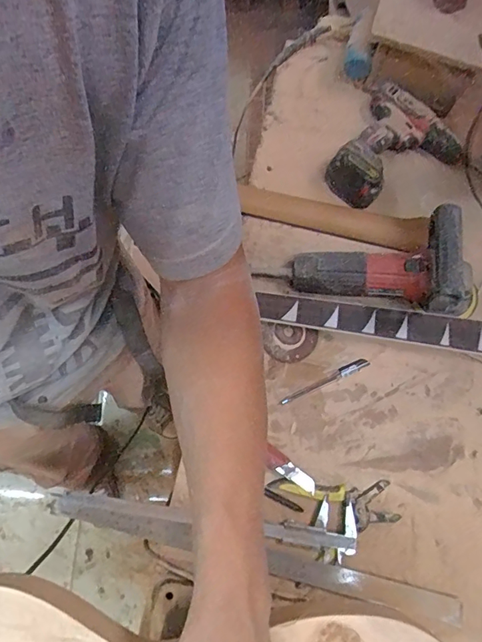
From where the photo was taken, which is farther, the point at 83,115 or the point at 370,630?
the point at 370,630

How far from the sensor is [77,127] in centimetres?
22.0

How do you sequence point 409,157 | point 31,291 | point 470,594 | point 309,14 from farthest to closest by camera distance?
point 309,14 > point 409,157 > point 470,594 > point 31,291

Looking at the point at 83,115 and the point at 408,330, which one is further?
the point at 408,330

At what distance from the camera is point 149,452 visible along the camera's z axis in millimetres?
1286

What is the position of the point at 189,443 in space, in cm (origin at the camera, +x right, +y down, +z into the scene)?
(-3.6, 8.5, 31.1)

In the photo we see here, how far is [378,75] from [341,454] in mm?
620

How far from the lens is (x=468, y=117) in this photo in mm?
796

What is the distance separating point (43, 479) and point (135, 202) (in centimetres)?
69.1

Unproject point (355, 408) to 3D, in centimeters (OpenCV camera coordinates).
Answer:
(16.5, 12.6, 64.8)

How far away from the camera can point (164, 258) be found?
306mm

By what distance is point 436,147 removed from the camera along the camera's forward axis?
2.509 ft

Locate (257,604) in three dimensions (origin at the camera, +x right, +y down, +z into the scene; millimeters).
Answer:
(10, 173, 274)

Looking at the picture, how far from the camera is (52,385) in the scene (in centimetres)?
46.0

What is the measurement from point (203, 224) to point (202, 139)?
0.172 ft

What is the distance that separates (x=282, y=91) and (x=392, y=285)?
16.41 inches

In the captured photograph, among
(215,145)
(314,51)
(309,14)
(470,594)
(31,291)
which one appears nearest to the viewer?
(215,145)

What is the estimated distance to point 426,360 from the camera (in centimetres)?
66.4

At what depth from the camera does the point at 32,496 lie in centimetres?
123.6

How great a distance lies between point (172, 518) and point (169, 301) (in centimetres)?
37.0

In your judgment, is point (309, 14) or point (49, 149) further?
point (309, 14)

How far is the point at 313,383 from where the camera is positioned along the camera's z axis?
0.658 meters

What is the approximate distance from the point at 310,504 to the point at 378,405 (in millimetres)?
171
